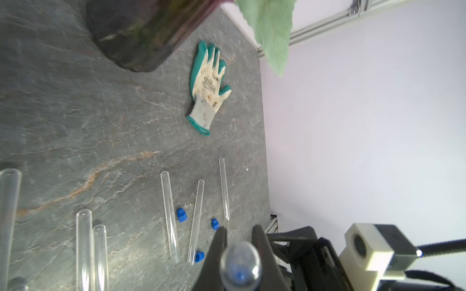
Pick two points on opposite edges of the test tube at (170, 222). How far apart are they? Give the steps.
Real span: about 15.4 cm
Endpoints: (164, 171), (175, 263)
Span in the image = sqrt((175 - 164)^2 + (263 - 171)^2) = 93 px
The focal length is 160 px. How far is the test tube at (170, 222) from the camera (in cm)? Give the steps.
Distance from the camera = focal length * real span / span in the image = 160 * 15.4 / 93 = 26.5 cm
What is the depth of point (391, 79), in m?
0.54
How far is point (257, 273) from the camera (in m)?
0.06
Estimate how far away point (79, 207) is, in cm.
19.2
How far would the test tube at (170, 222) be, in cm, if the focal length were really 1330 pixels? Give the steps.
Distance from the camera = focal length * real span / span in the image = 1330 * 15.4 / 93 = 220.2 cm
